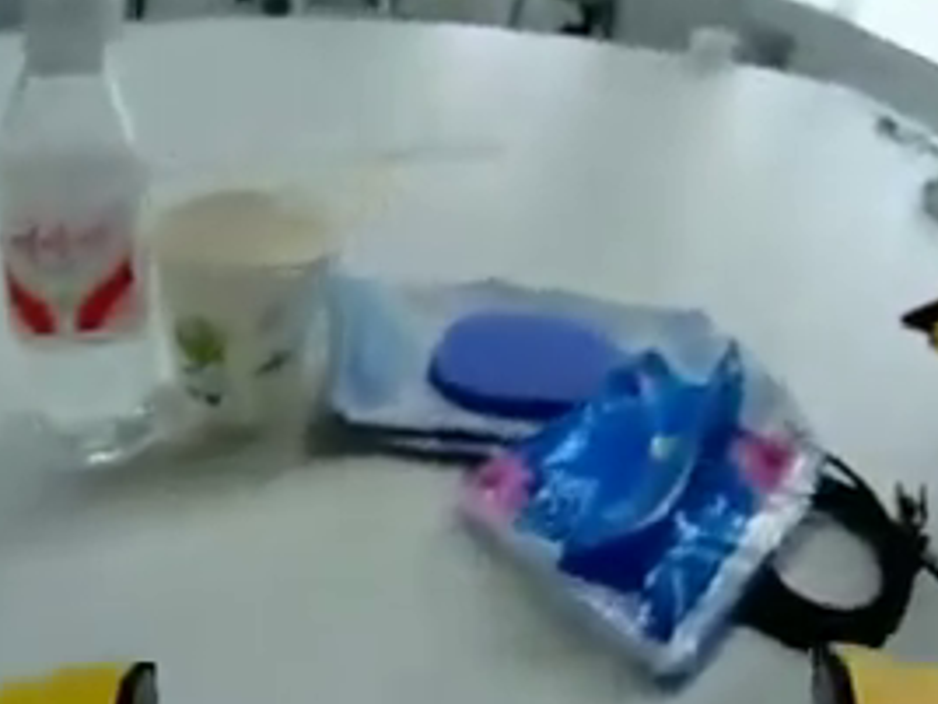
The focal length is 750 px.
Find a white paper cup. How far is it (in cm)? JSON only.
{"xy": [215, 281], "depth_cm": 25.3}
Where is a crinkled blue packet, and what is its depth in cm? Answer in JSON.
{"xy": [649, 502], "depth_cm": 26.1}
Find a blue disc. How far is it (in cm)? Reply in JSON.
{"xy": [502, 362], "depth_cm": 35.2}
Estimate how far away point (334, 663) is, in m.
0.221
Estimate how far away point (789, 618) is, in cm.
25.5
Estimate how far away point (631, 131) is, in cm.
80.7
